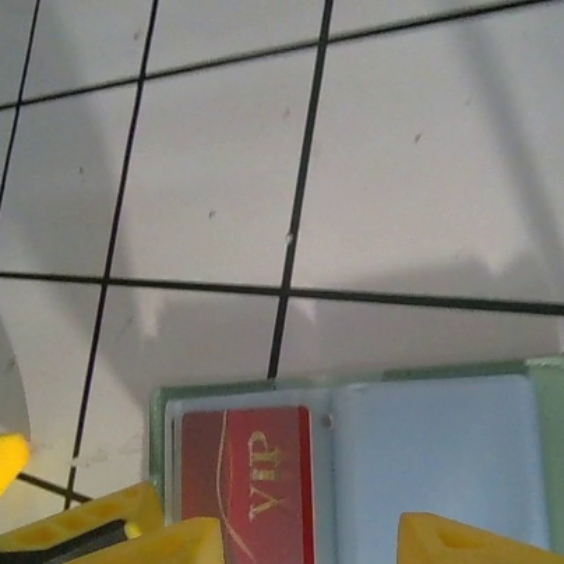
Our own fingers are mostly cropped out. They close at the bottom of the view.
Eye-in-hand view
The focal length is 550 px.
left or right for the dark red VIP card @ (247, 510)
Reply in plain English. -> I'd say left.
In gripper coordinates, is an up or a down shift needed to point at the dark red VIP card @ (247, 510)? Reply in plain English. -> Shift down.
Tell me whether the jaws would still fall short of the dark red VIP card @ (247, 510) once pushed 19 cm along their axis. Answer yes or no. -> no
